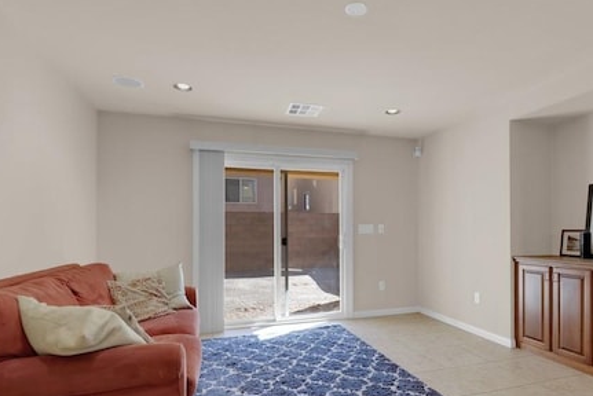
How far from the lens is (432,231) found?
4.54 meters

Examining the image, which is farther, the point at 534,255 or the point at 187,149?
the point at 187,149

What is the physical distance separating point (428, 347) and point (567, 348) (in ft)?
3.87

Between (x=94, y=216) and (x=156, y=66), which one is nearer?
(x=156, y=66)

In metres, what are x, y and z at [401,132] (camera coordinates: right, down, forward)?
(1.39, -0.83, 4.66)

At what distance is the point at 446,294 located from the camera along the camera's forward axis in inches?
165

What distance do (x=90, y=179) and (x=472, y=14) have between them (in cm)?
361

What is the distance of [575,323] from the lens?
2.67 meters

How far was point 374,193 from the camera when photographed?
4.74 meters

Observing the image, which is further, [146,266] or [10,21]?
[146,266]

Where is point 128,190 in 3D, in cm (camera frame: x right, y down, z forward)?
(-177, -5, 409)

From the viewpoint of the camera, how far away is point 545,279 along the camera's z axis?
297 centimetres

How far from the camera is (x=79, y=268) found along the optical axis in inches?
108

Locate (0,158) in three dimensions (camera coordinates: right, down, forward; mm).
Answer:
(-1660, -204, 2257)

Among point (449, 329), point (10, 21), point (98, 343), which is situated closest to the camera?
point (98, 343)

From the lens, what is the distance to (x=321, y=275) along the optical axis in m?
4.69

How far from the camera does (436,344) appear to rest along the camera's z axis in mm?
3393

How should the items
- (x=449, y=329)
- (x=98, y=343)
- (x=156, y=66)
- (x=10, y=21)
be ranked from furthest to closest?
(x=449, y=329) → (x=156, y=66) → (x=10, y=21) → (x=98, y=343)

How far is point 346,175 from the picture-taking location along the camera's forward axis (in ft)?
15.3

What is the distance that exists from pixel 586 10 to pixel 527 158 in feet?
5.54

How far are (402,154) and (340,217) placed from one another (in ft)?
4.09

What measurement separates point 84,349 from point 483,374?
108 inches

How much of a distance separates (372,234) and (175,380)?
3514 millimetres
